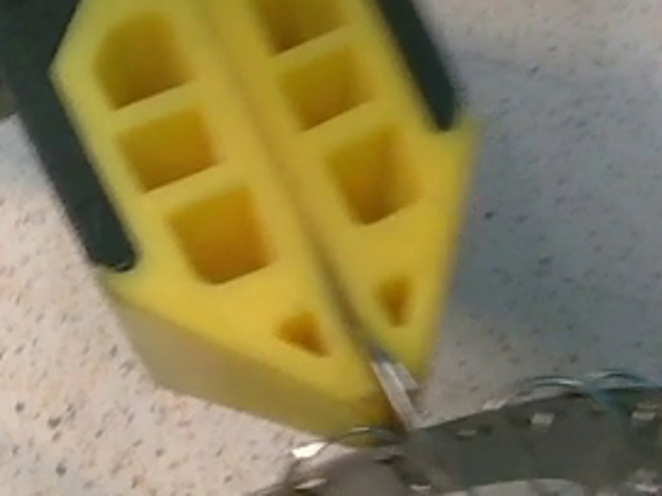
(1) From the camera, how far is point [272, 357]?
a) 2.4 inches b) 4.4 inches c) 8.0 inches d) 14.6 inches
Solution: b
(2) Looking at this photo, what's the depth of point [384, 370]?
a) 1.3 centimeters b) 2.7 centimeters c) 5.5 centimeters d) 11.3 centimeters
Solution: d
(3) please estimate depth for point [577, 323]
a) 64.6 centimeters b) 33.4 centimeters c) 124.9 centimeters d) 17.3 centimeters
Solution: b
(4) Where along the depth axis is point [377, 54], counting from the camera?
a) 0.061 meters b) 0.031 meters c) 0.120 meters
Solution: c
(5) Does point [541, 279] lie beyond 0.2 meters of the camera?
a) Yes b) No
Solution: a
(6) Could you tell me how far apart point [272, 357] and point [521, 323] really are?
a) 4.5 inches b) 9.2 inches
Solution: b
